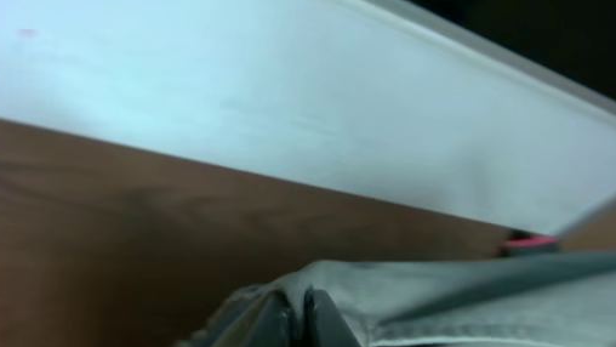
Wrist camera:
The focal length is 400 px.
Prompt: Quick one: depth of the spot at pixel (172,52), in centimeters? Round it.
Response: It's about 54 cm away.

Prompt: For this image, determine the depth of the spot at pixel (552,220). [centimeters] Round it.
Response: It's roughly 105 cm from the lens.

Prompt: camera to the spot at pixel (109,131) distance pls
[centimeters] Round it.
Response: Somewhere near 63 cm.

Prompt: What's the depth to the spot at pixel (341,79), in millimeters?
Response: Depth: 615 mm.

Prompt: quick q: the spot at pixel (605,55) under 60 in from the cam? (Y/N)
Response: Y

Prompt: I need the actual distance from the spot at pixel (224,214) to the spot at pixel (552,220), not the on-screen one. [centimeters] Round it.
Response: I get 88 cm.

